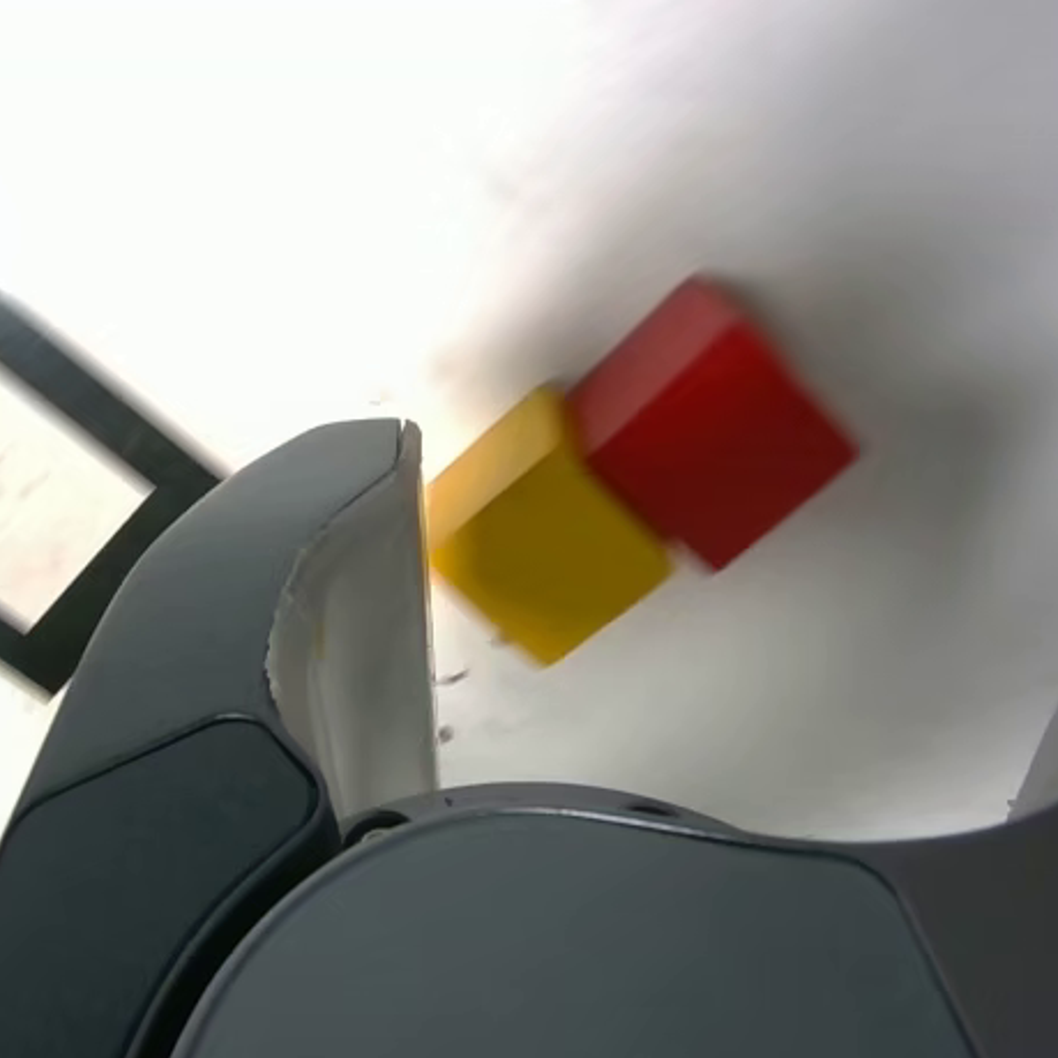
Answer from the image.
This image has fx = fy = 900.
Should I tell a person facing the camera to turn to their left from the red cube near (x=697, y=420) to find the yellow cube near (x=533, y=540)? no
If a person looks straight into the lens, is the red cube near (x=697, y=420) on their left side relative to the yellow cube near (x=533, y=540)? yes
